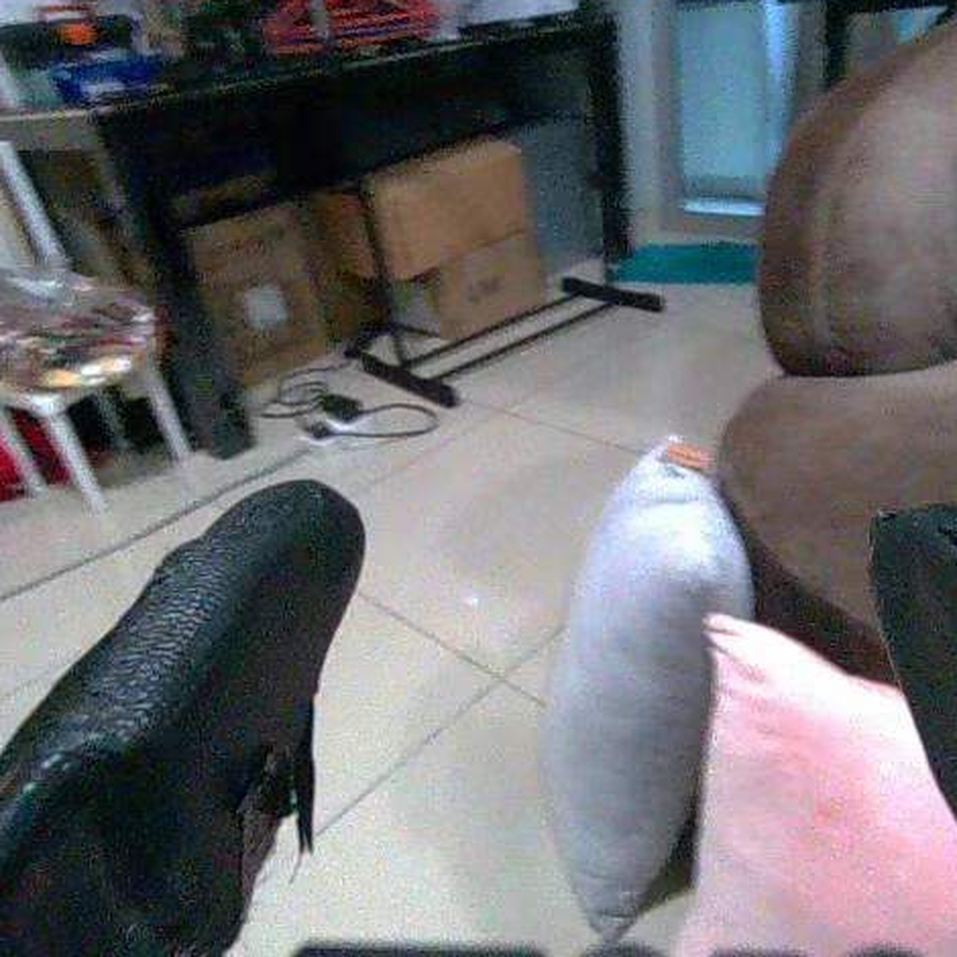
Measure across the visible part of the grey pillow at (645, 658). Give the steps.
Real size ~ 42.4 cm
Opposite edges: (574, 888), (703, 472)
Size in the image = sqrt((703 - 574)**2 + (888 - 472)**2) = 436 px
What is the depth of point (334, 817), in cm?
92.0
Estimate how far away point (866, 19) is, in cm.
113.5
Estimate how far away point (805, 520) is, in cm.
65.1
